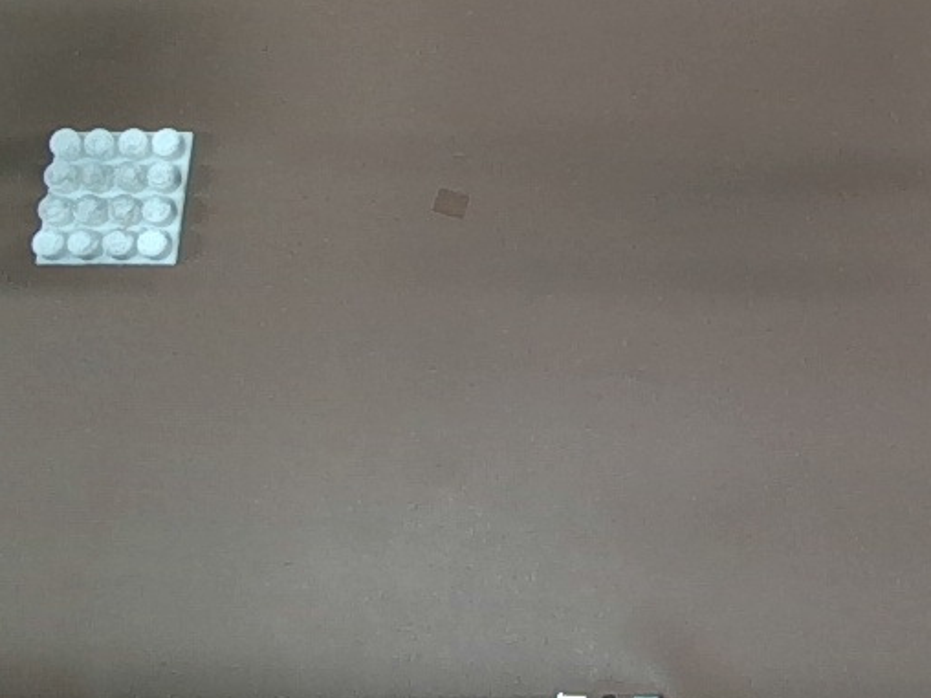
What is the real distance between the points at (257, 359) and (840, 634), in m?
0.555
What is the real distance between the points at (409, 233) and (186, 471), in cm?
28.0
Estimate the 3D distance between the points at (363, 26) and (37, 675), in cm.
62.9
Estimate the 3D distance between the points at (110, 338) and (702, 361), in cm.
53.0
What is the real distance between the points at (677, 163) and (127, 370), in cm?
52.8
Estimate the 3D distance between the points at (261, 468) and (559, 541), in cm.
26.6
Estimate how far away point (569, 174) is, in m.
1.120
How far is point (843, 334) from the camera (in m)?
1.071
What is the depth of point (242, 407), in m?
1.050
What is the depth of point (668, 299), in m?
1.080
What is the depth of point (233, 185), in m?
1.116
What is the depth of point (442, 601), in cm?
99.6
